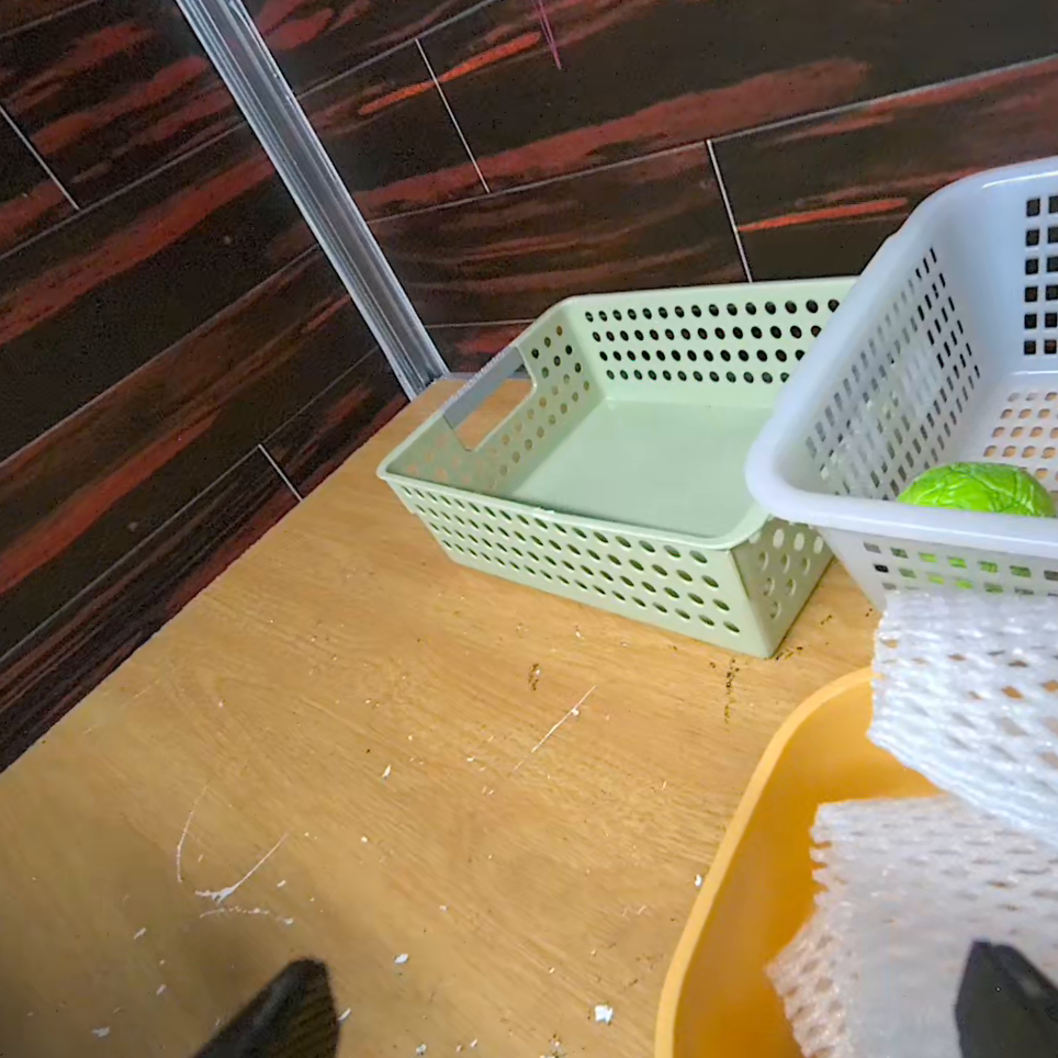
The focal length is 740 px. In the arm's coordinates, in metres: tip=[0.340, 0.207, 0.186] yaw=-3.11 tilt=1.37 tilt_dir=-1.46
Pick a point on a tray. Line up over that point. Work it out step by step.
Tray: pixel (720, 945)
Spot straight below the gripper: below the image
Error right in the image ≈ -0.019 m
Error up in the image ≈ 0.065 m
Image right, in the arm's axes = (cos(yaw), sin(yaw)) = (cos(-3.11), sin(-3.11)) = (-1.000, -0.032)
Image up, in the arm's axes = (-sin(yaw), cos(yaw)) = (0.032, -1.000)
Move = error right · image right + error up · image up = -0.019 · (-1.000, -0.032) + 0.065 · (0.032, -1.000) = (0.021, -0.064) m
Target = tip + move = (0.340, 0.207) + (0.021, -0.064) = (0.361, 0.143) m
Length of the move = √(0.021² + (-0.064)²) = 0.067 m
Already lined up (within 0.02 m)? 0.067 ≥ 0.02, so no
